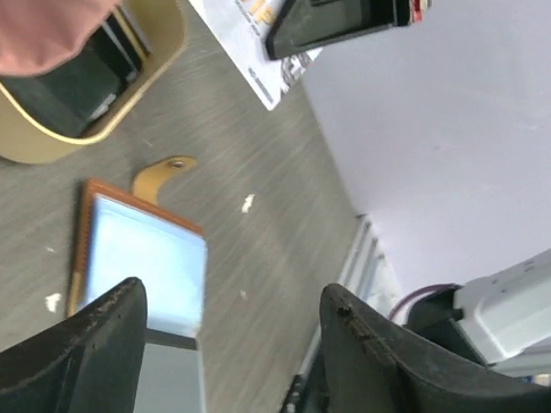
Q: Does the card holder near (144, 263) or the point at (78, 392) sit farther from the camera? Reply in plain English.
A: Of the card holder near (144, 263) and the point at (78, 392), the camera is farther from the card holder near (144, 263).
Q: Any idea how far the point at (382, 244) is from the whitish credit card near (247, 14)? Reply in plain English.
A: The point at (382, 244) and the whitish credit card near (247, 14) sit about 56.5cm from each other.
Q: depth from camera for the whitish credit card near (247, 14)
Reply in plain English.
A: Looking through the camera, the whitish credit card near (247, 14) is about 26.3cm away.
Q: How far away does the point at (527, 41) sit from the point where this was shot? Reply in plain English.
A: The camera sees the point at (527, 41) at a depth of 60.9cm.
